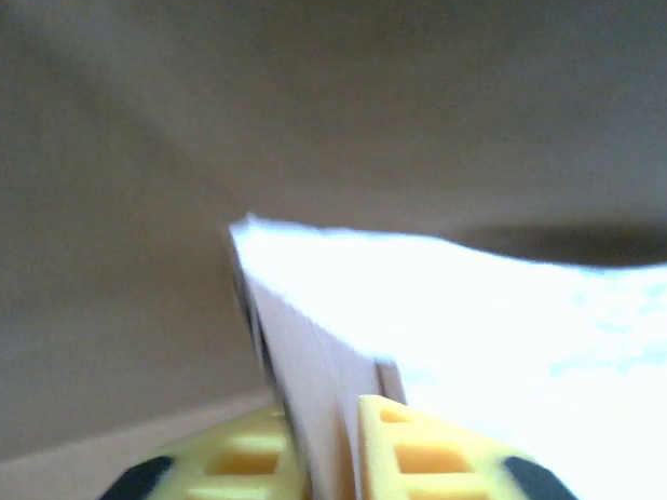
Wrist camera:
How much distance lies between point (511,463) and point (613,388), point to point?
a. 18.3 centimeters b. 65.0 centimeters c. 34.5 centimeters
a.

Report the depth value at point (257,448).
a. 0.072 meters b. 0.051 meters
a.

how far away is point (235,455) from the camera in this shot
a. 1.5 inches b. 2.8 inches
b.

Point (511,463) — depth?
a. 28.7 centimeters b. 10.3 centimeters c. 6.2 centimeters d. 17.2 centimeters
c.

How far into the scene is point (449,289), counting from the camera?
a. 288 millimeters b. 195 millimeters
a.

